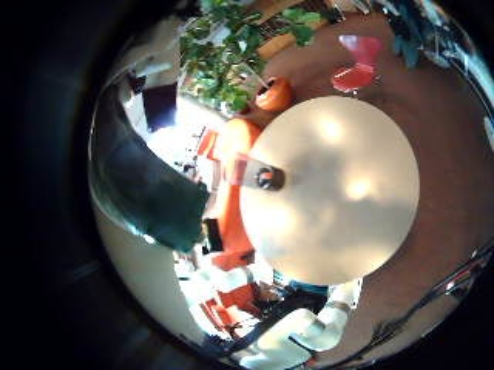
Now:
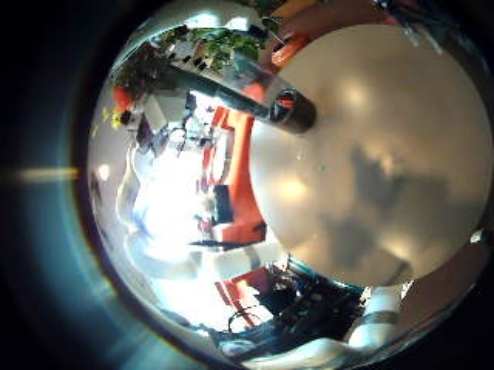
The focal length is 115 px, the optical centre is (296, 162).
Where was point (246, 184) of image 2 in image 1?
[234, 217]
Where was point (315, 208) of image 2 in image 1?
[286, 237]
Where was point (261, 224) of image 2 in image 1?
[248, 253]
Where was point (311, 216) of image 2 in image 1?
[284, 242]
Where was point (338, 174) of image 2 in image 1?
[298, 218]
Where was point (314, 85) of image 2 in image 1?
[285, 155]
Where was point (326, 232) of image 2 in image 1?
[293, 251]
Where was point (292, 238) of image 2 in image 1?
[274, 257]
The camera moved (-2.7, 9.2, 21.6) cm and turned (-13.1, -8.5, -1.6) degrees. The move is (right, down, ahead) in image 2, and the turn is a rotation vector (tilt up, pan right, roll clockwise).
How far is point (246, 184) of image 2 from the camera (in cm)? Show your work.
Match in image 1: (234, 217)
Lens distortion: too large to triangulate
Depth by eye ≈ 97.3 cm
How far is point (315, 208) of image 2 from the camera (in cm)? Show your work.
Match in image 1: (286, 237)
Lens distortion: too large to triangulate
Depth by eye ≈ 28.1 cm
